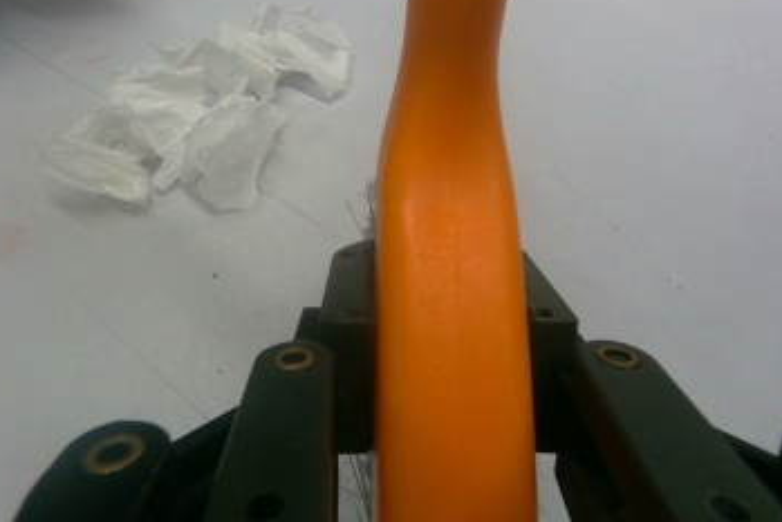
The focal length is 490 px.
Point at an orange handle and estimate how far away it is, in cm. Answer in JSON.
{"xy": [453, 375], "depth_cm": 7.1}
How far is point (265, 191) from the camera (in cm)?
24.1
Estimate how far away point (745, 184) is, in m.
0.219
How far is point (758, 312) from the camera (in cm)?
18.6
